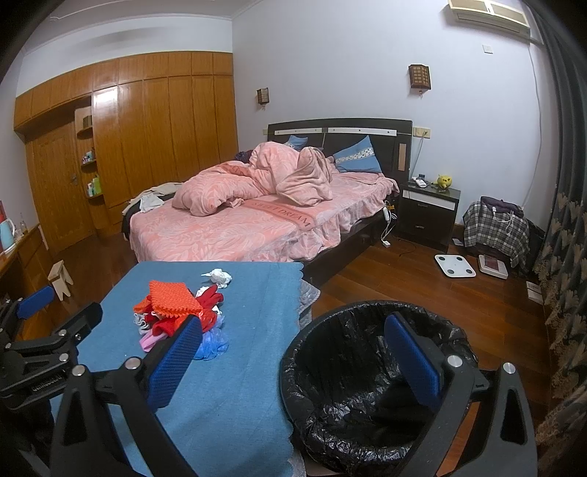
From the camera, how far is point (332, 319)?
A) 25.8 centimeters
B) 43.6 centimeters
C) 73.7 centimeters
B)
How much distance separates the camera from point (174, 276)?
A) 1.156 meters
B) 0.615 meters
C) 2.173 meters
B)
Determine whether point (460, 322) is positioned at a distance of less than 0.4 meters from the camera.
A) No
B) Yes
A)
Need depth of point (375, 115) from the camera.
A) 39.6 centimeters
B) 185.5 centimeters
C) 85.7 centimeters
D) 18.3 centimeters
B)
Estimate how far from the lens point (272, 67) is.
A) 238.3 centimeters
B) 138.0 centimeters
A)
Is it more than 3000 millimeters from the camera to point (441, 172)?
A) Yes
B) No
B)
